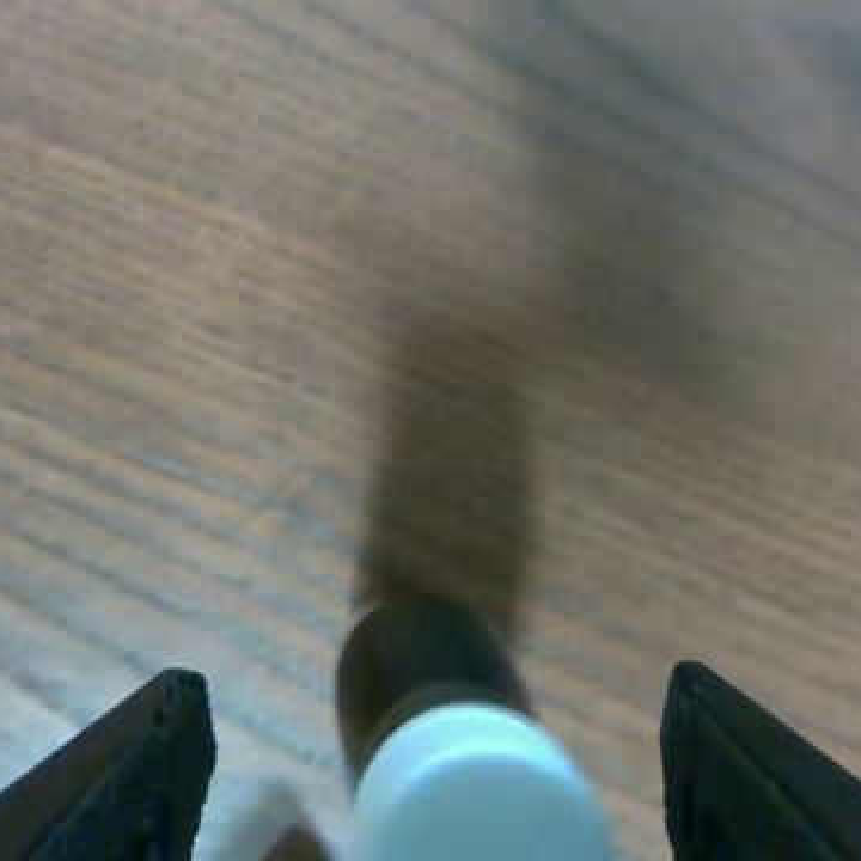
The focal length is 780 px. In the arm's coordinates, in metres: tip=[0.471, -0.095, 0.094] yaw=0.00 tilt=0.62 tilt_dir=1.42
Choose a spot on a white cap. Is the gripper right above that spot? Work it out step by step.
White cap: pixel (477, 792)
Spot straight below the gripper: (409, 705)
Gap right in the image ≈ 0.007 m
Gap up in the image ≈ -0.007 m
Image right, in the arm's axes = (cos(yaw), sin(yaw)) = (cos(0.00), sin(0.00)) = (1.000, 0.000)
Image up, in the arm's axes = (-sin(yaw), cos(yaw)) = (0.000, 1.000)
Move = gap right * image right + gap up * image up = 0.007 * (1.000, 0.000) + (-0.007) * (0.000, 1.000) = (0.007, -0.007) m
Goal = tip + move = (0.471, -0.095) + (0.007, -0.007) = (0.478, -0.102) m
Length of the move = sqrt(0.007^2 + (-0.007)^2) = 0.010 m
Lined up (within 0.02 m)? 0.010 < 0.02, so yes
